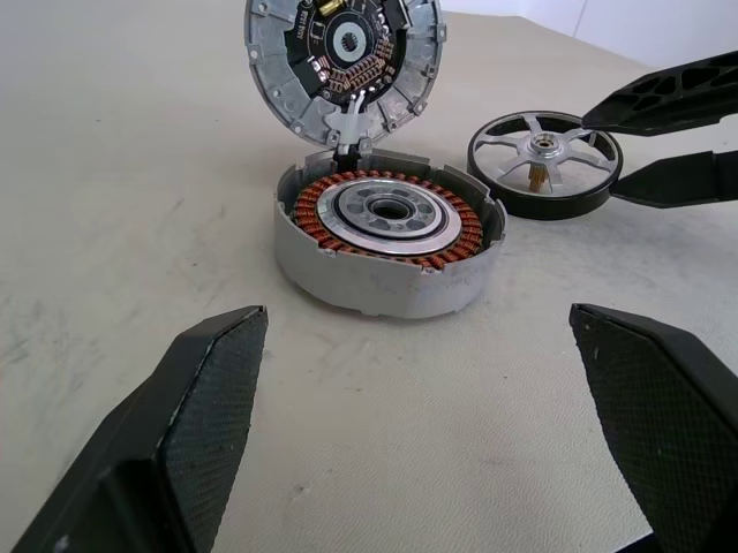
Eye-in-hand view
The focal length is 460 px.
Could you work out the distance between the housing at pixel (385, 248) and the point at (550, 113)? About 17.5 centimeters apart.
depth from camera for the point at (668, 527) 7.0 centimeters, roughly.
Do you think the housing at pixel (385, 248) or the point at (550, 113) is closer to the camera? The housing at pixel (385, 248) is in front.
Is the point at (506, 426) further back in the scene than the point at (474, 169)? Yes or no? no
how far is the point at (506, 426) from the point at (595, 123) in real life Just about 17.7 centimeters.
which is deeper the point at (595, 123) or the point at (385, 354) The point at (595, 123) is more distant.
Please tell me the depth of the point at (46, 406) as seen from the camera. 12.9 centimeters, roughly.
